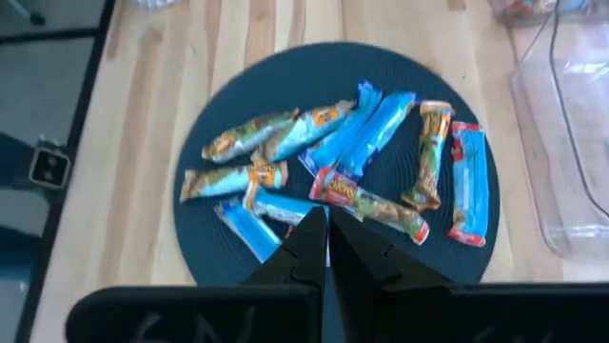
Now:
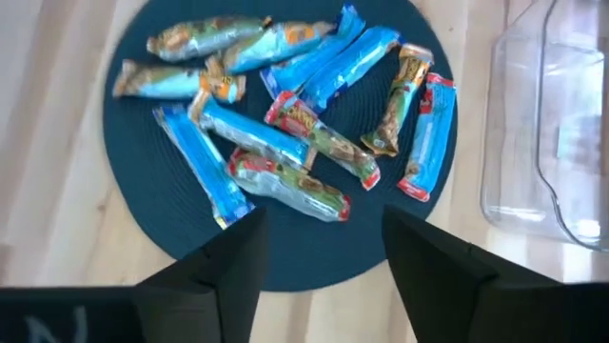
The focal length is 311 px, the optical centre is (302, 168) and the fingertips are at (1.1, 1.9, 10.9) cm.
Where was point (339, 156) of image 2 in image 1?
[384, 218]
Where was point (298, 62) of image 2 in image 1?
[329, 140]
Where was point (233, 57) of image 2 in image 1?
[273, 149]
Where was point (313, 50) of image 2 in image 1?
[340, 127]
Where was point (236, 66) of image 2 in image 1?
[277, 155]
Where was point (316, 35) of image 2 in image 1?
[340, 114]
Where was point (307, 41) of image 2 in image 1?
[334, 121]
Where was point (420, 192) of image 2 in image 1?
[474, 238]
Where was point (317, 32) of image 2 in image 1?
[341, 112]
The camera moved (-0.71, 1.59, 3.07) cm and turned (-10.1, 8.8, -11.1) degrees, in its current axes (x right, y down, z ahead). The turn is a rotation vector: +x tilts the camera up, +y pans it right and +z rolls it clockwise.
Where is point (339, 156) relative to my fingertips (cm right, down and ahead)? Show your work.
In image 1: (384, 218)
Lens distortion: small
With the camera's turn undone = (384, 218) rotated by (10.1, -8.8, 11.1) degrees = (328, 172)
Disparity in y = 172 - 156 = 16 px
Pixels from centre = 172 - 168 = 4 px
Depth = (focal length * move down - pixels from centre * move ahead) / disparity = (311 * 1.59 - 4 * 3.07) / 16 = (494.49 - 12.28) / 16 = 482.21 / 16 = 30.1 cm
Right of the camera = (x - centre x) * depth / focal length = (339 - 302) * 30.1 / 311 = 3.6 cm
Down from the camera = (y - centre y) * depth / focal length = (156 - 168) * 30.1 / 311 = -1.2 cm
Offset = (right, down, depth) - fingertips = (3.6, -1.2, 30.1) - (1.1, 1.9, 10.9) = (2.5, -3.1, 19.2) cm
Between the fingers? no
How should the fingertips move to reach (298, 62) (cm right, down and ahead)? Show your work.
In image 1: (329, 140)
Lens distortion: small
With the camera's turn undone = (329, 140) rotated by (10.1, -8.8, 11.1) degrees = (292, 85)
Disparity in y = 85 - 62 = 23 px
Pixels from centre = 85 - 168 = -83 px
Depth = (focal length * move down - pixels from centre * move ahead) / disparity = (311 * 1.59 - (-83) * 3.07) / 23 = (494.49 - (-254.81)) / 23 = 749.3 / 23 = 32.6 cm
Right of the camera = (x - centre x) * depth / focal length = (298 - 302) * 32.6 / 311 = -0.4 cm
Down from the camera = (y - centre y) * depth / focal length = (62 - 168) * 32.6 / 311 = -11.1 cm
Offset = (right, down, depth) - fingertips = (-0.4, -11.1, 32.6) - (1.1, 1.9, 10.9) = (-1.5, -13.0, 21.7) cm
Between the fingers? no
